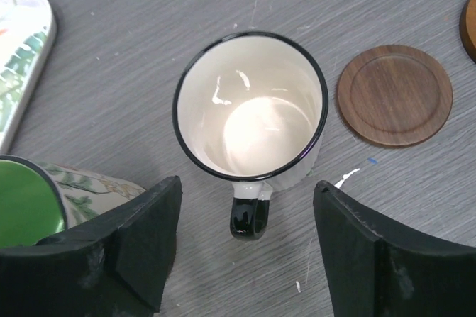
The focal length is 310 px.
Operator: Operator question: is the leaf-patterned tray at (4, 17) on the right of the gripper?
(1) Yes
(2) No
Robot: 2
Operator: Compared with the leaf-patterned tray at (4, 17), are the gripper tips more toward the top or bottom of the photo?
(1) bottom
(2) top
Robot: 1
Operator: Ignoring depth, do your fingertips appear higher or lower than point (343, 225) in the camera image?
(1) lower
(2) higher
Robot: 2
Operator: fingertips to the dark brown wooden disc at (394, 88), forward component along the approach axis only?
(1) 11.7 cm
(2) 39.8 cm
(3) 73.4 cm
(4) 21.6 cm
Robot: 1
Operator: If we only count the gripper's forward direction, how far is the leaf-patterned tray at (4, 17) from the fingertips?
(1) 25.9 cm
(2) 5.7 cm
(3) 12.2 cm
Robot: 1
